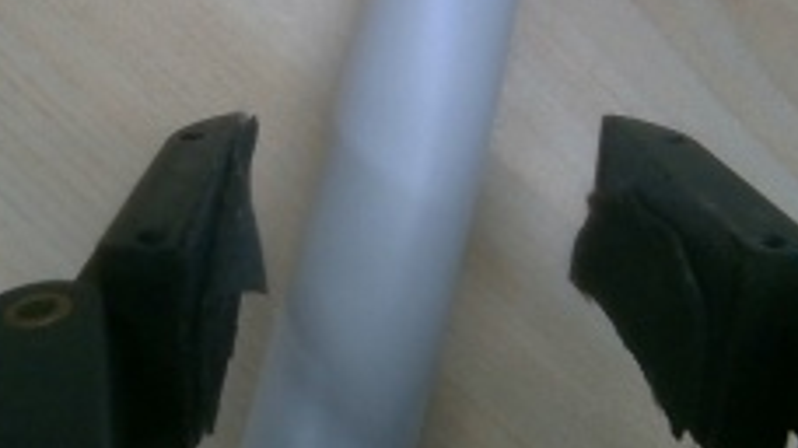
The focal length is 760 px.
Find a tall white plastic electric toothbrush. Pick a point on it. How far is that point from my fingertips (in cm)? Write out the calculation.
Where the fingertips would meet: at (412, 163), depth ≈ 11.2 cm
Tall white plastic electric toothbrush: at (362, 327), depth ≈ 11.2 cm
Ahead = object depth − fingertip depth = 11.2 − 11.2 = 0.0 cm
Right of the fingertips ≈ -0.7 cm
Down from the fingertips ≈ 2.4 cm
Distance = √(ahead² + right² + down²) = √(0.0² + (-0.7)² + 2.4²) = 2.5 cm
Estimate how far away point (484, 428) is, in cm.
13.2
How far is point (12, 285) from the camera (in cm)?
12.9
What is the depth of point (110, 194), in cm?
13.1
